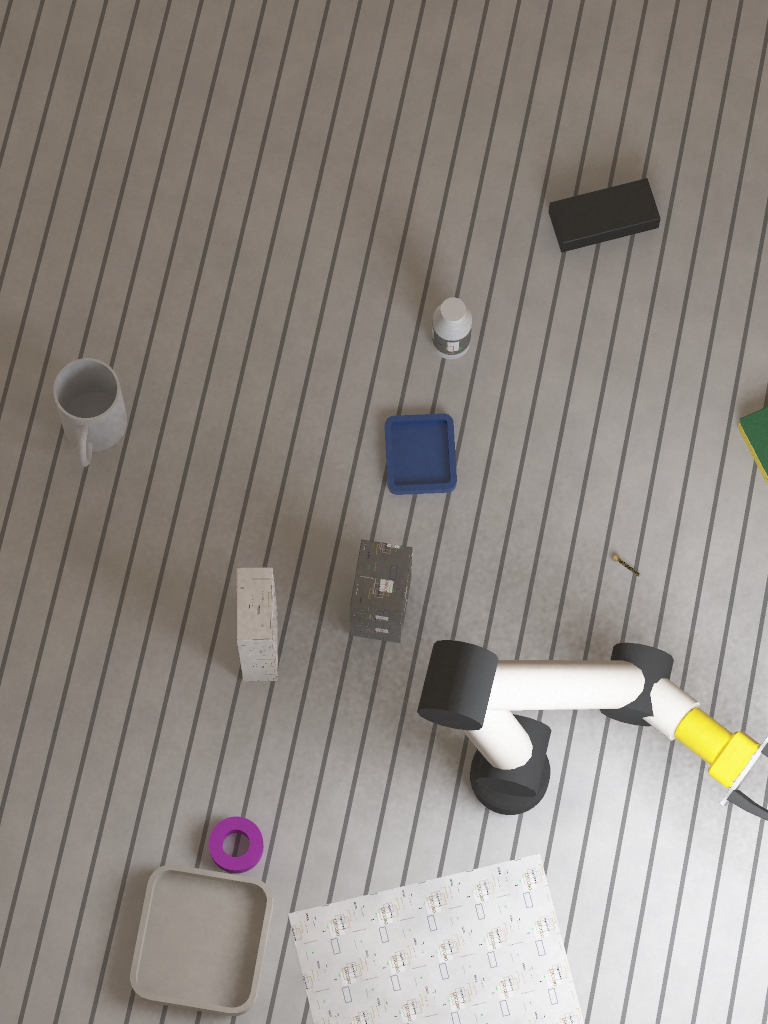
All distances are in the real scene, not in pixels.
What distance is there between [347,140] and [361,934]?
0.990 metres

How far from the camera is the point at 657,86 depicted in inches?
147.18

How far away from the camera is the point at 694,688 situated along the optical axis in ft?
11.489

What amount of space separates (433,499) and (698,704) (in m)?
0.426

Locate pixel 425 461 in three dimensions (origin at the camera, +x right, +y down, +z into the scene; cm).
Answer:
(5.0, -6.0, 358.3)

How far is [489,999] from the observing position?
3390mm

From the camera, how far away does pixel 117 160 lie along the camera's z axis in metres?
3.705

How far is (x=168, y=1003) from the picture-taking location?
3.369 m

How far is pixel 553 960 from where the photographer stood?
340.4cm

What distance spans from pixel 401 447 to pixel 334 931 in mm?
588

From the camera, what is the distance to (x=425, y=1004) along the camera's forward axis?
3388 mm

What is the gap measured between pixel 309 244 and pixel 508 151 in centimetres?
27.6

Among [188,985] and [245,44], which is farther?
[245,44]

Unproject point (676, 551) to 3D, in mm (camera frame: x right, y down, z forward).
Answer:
(347, 47, 3553)

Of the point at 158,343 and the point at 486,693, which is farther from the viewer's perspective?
the point at 158,343

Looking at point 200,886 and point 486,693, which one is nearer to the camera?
point 486,693

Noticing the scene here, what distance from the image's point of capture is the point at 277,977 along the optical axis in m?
3.397

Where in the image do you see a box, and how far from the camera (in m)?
(380, 591), 3.408 m
